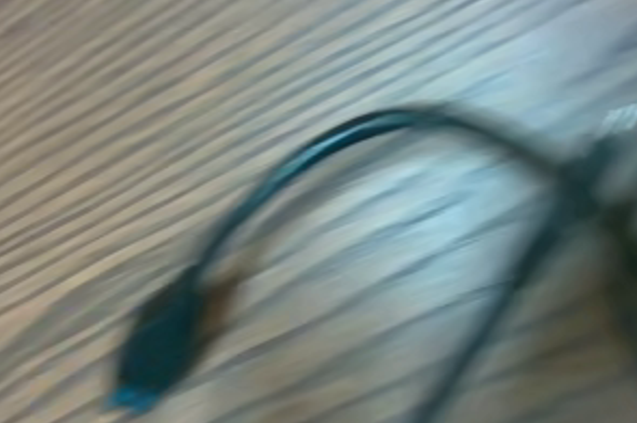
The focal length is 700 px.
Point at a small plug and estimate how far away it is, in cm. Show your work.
Location: (160, 348)
Edges: (133, 411), (191, 278)
Apparent size = √((191 − 133)² + (411 − 278)²) = 145 px
True size ≈ 3.9 cm
Depth = focal length × true size / apparent size = 700 × 3.9 / 145 = 18.8 cm
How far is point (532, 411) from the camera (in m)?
0.151
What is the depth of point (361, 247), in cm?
16.1
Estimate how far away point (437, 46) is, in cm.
15.3
